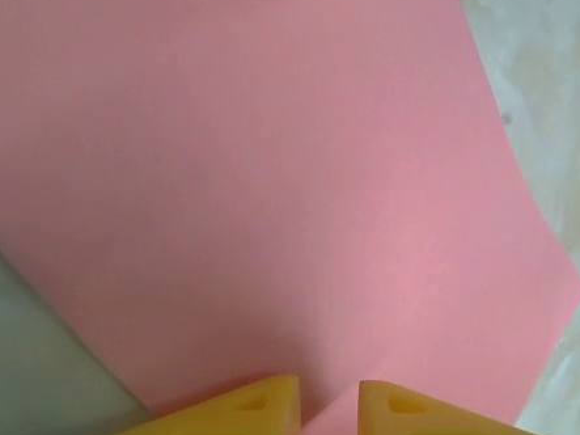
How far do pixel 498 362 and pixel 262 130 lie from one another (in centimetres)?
9.3

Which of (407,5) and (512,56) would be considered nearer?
(407,5)

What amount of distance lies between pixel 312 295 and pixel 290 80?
0.038 m

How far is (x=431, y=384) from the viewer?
0.118 meters

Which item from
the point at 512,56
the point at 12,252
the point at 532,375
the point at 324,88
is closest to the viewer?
the point at 12,252

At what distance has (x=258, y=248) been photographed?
87mm

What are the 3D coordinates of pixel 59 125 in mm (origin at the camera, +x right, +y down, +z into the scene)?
(-30, -12, 68)

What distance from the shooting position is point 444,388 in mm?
121

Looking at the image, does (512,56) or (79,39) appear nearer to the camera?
(79,39)

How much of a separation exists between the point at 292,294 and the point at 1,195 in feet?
0.156

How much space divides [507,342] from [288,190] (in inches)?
3.28

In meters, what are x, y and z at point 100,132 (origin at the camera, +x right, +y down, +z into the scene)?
(-0.025, -0.011, 0.071)

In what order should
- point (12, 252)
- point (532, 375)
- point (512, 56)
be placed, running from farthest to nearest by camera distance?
point (532, 375), point (512, 56), point (12, 252)

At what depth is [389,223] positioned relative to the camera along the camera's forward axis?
4.07 inches

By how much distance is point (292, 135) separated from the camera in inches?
3.45

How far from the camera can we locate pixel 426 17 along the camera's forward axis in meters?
0.101

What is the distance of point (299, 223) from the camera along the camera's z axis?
0.299 feet

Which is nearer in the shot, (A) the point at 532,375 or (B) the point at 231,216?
(B) the point at 231,216

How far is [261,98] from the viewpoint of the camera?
0.274 feet

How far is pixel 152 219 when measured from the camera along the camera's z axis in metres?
0.076

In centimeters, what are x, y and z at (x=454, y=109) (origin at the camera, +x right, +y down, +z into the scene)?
(3.6, -2.4, 11.0)

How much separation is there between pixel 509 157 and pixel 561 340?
0.215 feet

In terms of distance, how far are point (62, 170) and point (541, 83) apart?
0.114 meters
